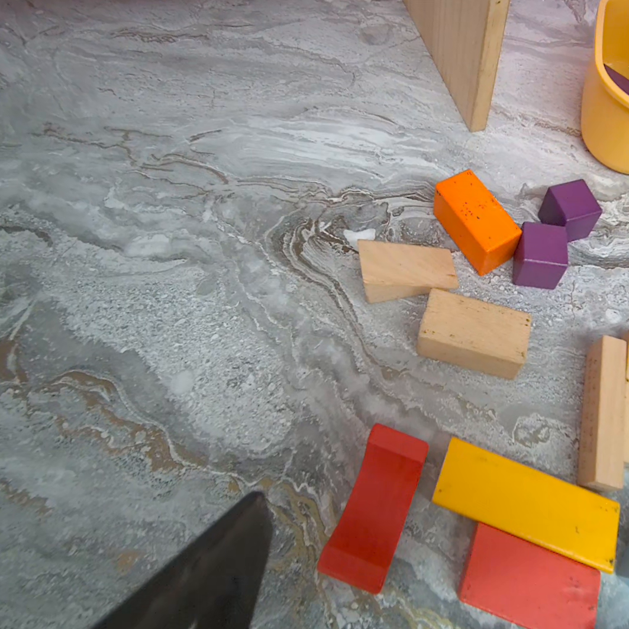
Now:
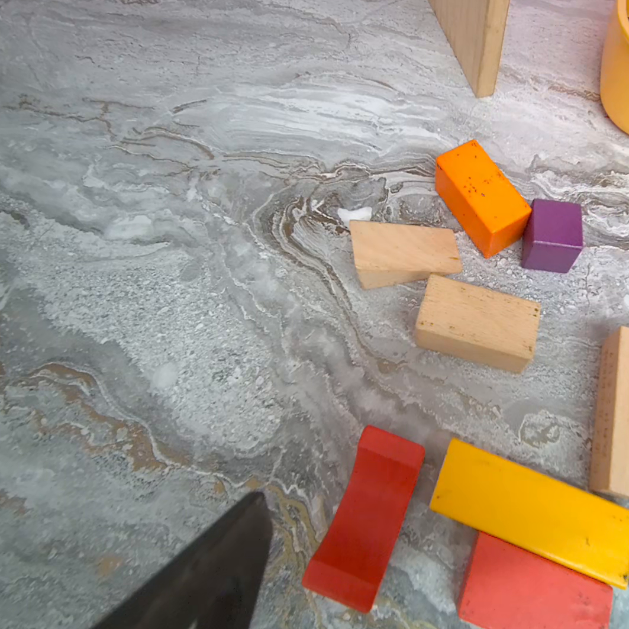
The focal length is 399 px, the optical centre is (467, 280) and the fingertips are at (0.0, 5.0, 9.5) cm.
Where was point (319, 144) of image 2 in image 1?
[326, 171]
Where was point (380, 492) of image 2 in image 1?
[388, 487]
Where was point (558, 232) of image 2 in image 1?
[546, 252]
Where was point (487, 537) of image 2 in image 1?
[486, 528]
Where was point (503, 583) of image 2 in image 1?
[501, 569]
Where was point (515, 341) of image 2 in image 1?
[509, 347]
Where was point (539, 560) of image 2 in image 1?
[533, 547]
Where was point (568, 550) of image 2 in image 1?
[560, 538]
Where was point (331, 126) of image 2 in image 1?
[337, 155]
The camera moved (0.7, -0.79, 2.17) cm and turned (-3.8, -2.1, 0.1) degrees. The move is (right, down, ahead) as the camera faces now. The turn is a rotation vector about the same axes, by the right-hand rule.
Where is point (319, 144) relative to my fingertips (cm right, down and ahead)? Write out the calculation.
In image 1: (326, 171)
Lens distortion: small
With the camera's turn undone = (326, 171) rotated by (3.8, 2.1, -0.1) degrees = (339, 144)
Parallax in x = 339 − 319 = 20 px
Pixels from centre = 339 − 467 = -128 px
Depth = (focal length × move right − pixels from centre × move ahead) ÷ parallax = (399 × 0.7 − (-128) × 2.17) ÷ 20 = (279.3 − (-277.76)) ÷ 20 = 557.06 ÷ 20 = 27.9 cm
Right of the camera ≈ -10.3 cm
Down from the camera ≈ -8.9 cm
From the fingertips = (right, down, depth) − fingertips = (-10.3, -8.9, 27.9) − (0.0, 5.0, 9.5) = (-10.3, -13.9, 18.4) cm
Between the fingers? no
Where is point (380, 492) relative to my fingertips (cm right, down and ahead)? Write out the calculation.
In image 1: (388, 487)
Lens distortion: small
With the camera's turn undone = (388, 487) rotated by (3.8, 2.1, -0.1) degrees = (406, 453)
Parallax in y = 453 − 492 = -39 px
Pixels from centre = 453 − 280 = 173 px
Depth = (focal length × move down − pixels from centre × move ahead) ÷ parallax = (399 × (-0.79) − 173 × 2.17) ÷ (-39) = (-315.21 − 375.41) ÷ (-39) = -690.62 ÷ (-39) = 17.7 cm
Right of the camera ≈ -3.9 cm
Down from the camera ≈ 8.8 cm
From the fingertips = (right, down, depth) − fingertips = (-3.9, 8.8, 17.7) − (0.0, 5.0, 9.5) = (-3.9, 3.8, 8.2) cm
Between the fingers? no
